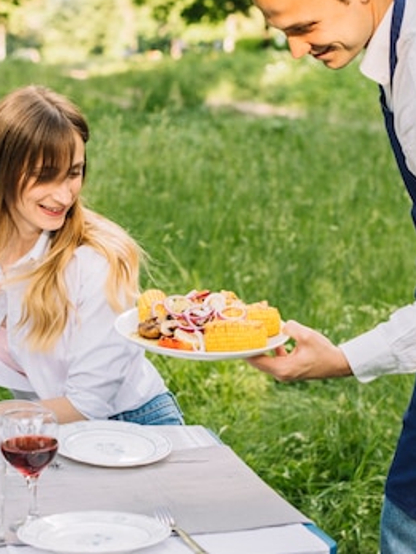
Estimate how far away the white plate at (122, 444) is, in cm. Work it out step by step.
Edge pixels: (58, 444), (172, 444)
Actual size ≈ 25.7 cm
Size in pixels = 172 − 58 = 114 px
Focal length ≈ 1120 px
Distance = focal length × actual size / size in pixels = 1120 × 25.7 / 114 = 252.5 cm
